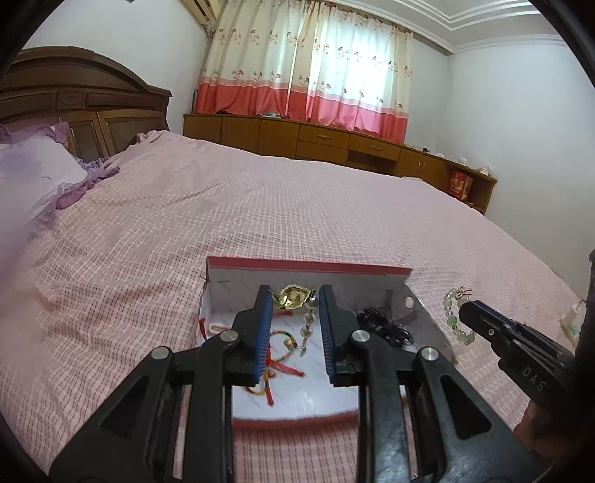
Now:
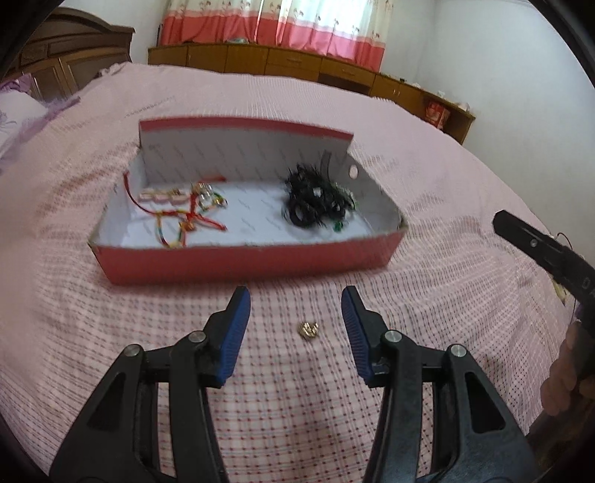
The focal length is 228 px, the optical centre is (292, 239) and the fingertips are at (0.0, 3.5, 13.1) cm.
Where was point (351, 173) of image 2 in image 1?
[407, 303]
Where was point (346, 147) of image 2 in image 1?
[404, 280]
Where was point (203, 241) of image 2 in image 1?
[289, 396]
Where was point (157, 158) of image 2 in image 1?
[224, 290]
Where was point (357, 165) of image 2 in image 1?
[413, 297]
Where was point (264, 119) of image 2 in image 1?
[332, 261]
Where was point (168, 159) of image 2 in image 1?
[235, 292]
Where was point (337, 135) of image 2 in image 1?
[397, 271]
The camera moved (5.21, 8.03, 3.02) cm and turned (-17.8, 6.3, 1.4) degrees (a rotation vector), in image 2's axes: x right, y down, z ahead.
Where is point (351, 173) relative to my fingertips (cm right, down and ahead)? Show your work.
Match in image 1: (407, 303)
Lens distortion: too large to triangulate
Estimated depth ~ 29.2 cm
Right of the camera ~ 7.9 cm
Down from the camera ~ -8.9 cm
From the fingertips = (right, down, depth) - fingertips = (7.9, -8.9, 29.2) - (0.0, 3.5, 13.1) = (7.9, -12.4, 16.1) cm
Between the fingers? no
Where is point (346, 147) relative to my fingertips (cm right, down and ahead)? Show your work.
Match in image 1: (404, 280)
Lens distortion: too large to triangulate
Estimated depth ~ 27.8 cm
Right of the camera ~ 7.0 cm
Down from the camera ~ -12.1 cm
From the fingertips = (right, down, depth) - fingertips = (7.0, -12.1, 27.8) - (0.0, 3.5, 13.1) = (7.0, -15.6, 14.7) cm
Between the fingers? no
